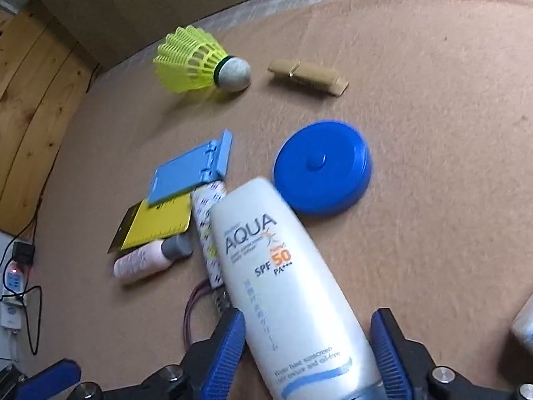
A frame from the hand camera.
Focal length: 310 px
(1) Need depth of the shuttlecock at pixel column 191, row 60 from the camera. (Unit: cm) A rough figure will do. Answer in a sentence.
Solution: The camera sees the shuttlecock at pixel column 191, row 60 at a depth of 19 centimetres.
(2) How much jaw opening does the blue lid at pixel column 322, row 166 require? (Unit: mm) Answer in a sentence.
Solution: To fit around the blue lid at pixel column 322, row 166, the fingers should spread 48 millimetres.
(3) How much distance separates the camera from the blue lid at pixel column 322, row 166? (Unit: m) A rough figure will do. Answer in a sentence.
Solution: The blue lid at pixel column 322, row 166 is at a depth of 0.14 metres.
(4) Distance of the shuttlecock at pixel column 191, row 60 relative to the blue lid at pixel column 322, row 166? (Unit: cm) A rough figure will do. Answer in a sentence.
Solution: A string stretched from the blue lid at pixel column 322, row 166 to the shuttlecock at pixel column 191, row 60 would measure 15 centimetres.
